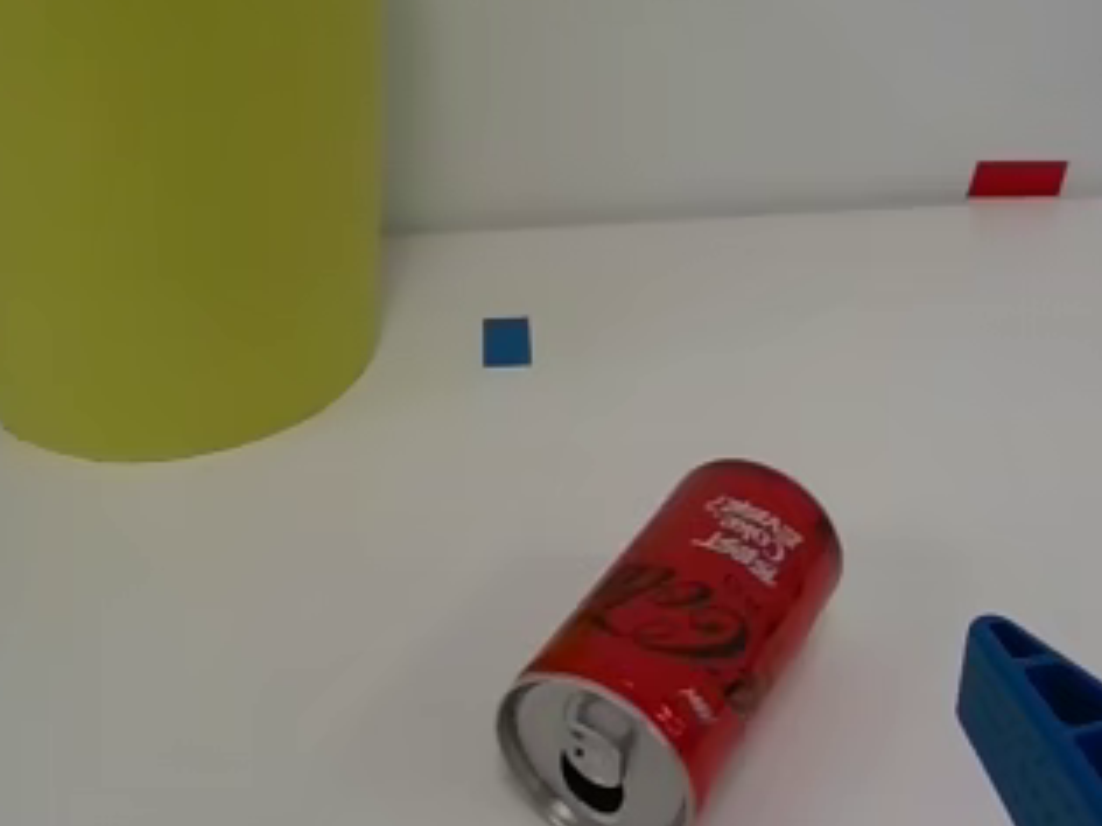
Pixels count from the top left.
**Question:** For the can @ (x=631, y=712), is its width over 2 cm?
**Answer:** yep

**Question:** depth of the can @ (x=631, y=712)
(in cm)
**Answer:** 31.0 cm

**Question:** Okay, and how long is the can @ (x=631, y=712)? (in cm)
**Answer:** 11.1 cm

